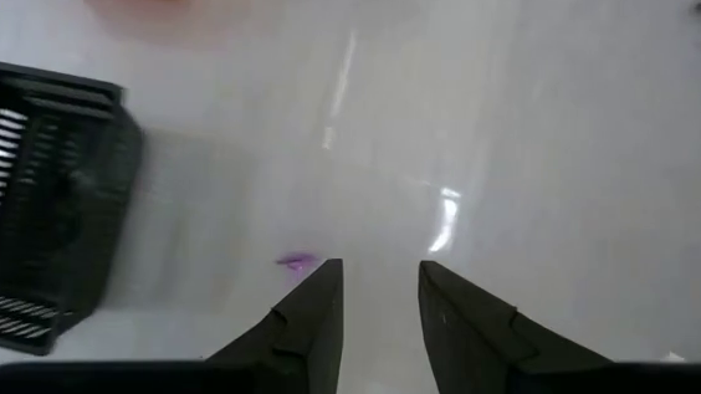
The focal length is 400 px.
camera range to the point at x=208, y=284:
267 millimeters
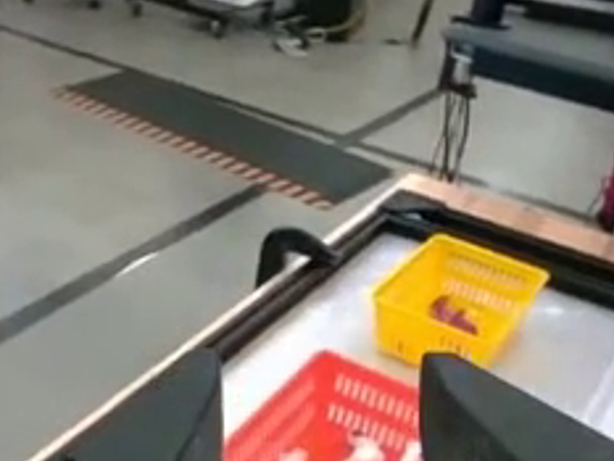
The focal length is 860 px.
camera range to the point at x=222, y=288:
2417 millimeters
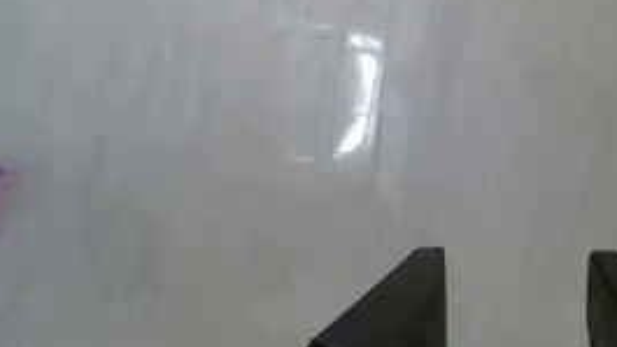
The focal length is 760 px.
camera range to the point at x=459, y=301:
267 millimeters
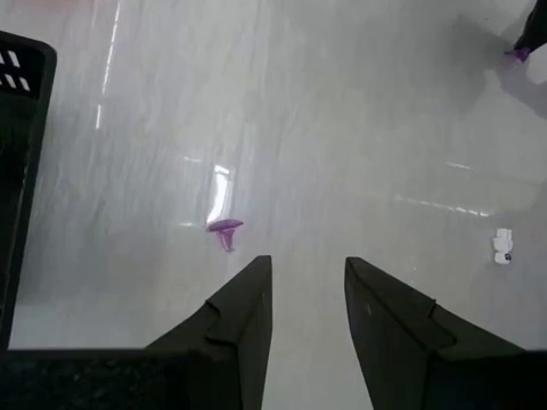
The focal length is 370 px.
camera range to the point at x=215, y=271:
262 millimeters
